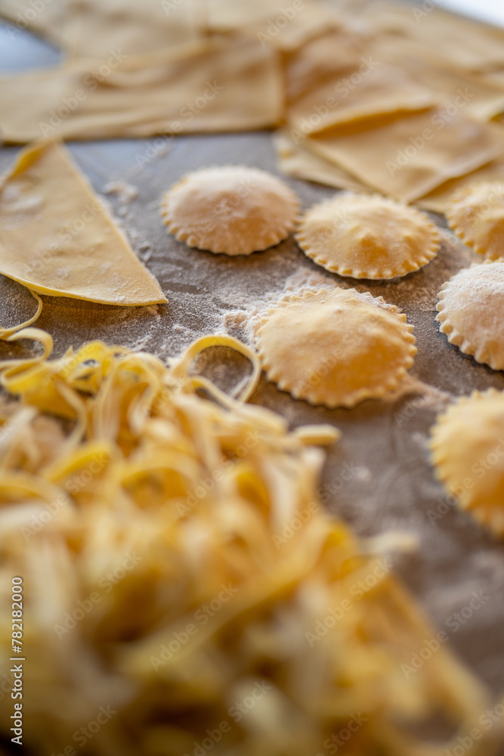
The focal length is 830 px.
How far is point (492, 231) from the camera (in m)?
0.38
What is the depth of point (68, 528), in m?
0.27
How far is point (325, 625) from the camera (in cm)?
24.8
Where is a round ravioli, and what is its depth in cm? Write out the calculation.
Position in the image: (335, 346)
Edge pixels: (258, 343), (415, 349)
Size in the image = sqrt((415 - 258)^2 + (349 - 343)^2) = 157 px
Physical size ≈ 6.4 cm
Distance = focal length * physical size / size in the image = 830 * 6.4 / 157 = 33.8 cm
